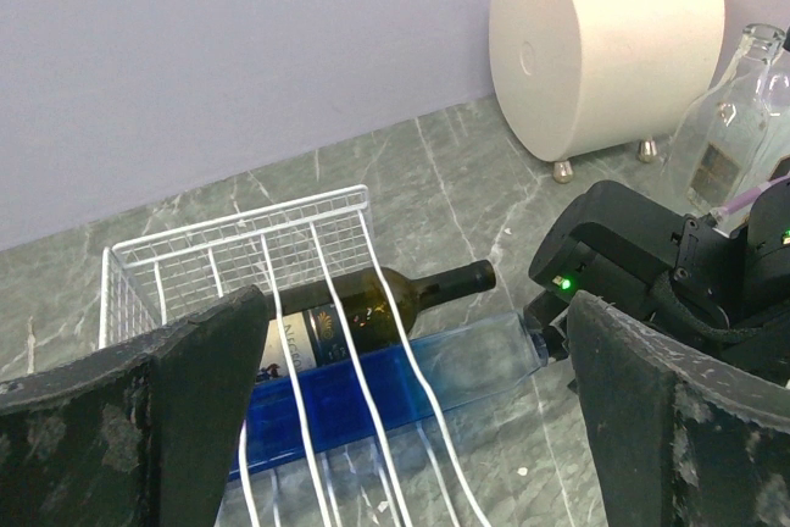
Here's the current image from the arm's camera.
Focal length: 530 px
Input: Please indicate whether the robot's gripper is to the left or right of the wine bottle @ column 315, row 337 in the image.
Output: right
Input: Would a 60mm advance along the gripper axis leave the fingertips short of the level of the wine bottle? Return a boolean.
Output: true
